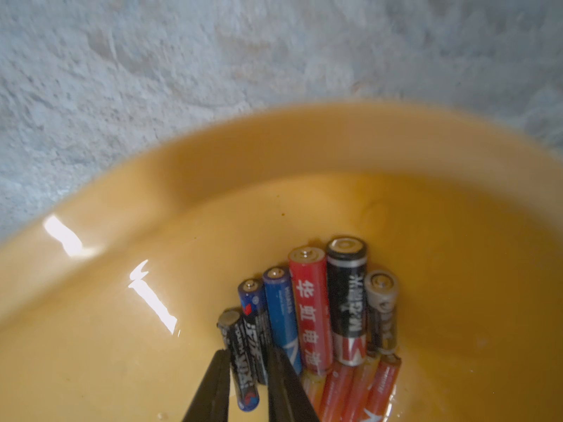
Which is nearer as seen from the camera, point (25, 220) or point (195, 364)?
point (25, 220)

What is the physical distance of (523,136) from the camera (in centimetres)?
10.8

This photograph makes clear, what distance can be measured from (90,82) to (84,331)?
0.088m

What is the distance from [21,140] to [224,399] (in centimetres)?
10.4

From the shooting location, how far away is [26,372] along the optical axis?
3.25 inches

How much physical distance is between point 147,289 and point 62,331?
0.129 feet

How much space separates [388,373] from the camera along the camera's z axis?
0.348 ft

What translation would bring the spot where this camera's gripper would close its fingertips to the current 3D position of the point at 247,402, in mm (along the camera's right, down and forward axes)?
(-2, 22, 5)

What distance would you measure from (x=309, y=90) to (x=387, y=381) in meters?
0.115

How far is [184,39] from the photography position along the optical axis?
77 millimetres

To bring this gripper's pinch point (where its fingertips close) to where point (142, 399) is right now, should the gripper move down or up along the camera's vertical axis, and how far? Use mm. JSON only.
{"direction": "down", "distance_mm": 25}

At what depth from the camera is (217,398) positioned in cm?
6.3

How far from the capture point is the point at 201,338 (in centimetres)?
9.6

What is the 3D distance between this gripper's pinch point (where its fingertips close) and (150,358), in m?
0.044

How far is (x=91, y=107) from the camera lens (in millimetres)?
74

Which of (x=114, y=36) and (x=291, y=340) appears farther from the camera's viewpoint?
(x=291, y=340)

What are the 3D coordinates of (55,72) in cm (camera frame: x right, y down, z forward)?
(-7.4, -4.2, 7.0)

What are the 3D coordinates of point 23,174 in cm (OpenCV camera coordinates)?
(-9.2, -1.2, 7.3)

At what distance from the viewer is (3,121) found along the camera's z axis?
0.069 metres

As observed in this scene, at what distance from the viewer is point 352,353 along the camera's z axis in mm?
98

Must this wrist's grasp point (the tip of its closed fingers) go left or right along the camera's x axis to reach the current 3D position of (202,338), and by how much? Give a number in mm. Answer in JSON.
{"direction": "left", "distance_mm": 21}

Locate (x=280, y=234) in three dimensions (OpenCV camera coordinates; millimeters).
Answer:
(-1, 9, 93)

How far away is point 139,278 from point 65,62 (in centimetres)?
7.3

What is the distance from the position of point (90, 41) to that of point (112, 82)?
0.012 m
